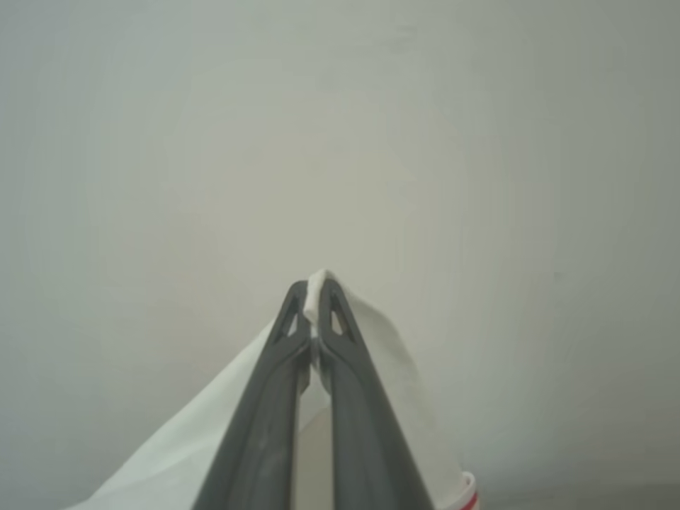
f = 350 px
### How far back from the lens is point [353, 53]? Give it in centimeters.
40.3 cm

### What's the depth of the pale plain wall at [86, 142] in this frame? Give it in centimeters.
43.5 cm

### Work out how far the pale plain wall at [86, 142] is from point [626, 187]. Give it in centimeters.
65.7 cm

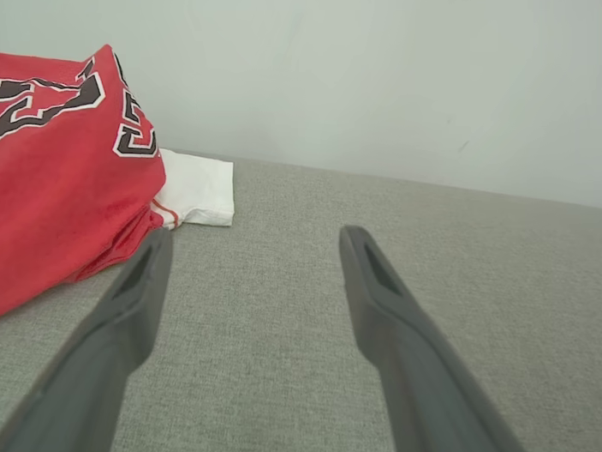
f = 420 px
### How far back from the lens is point [137, 432]? Give it in centimeters.
18.6 cm

### What's the depth of point [539, 99] in this frame? Give it in centimeters.
61.1 cm

### Work out how far point [137, 432] is from point [515, 387]. Give it in centimeters.
20.7 cm

